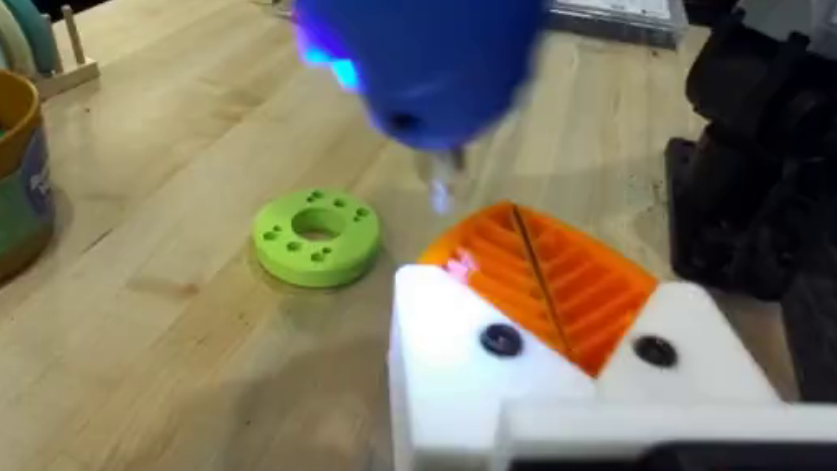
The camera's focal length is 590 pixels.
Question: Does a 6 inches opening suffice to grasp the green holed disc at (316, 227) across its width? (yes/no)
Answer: yes

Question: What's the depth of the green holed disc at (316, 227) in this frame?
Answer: around 0.427 meters

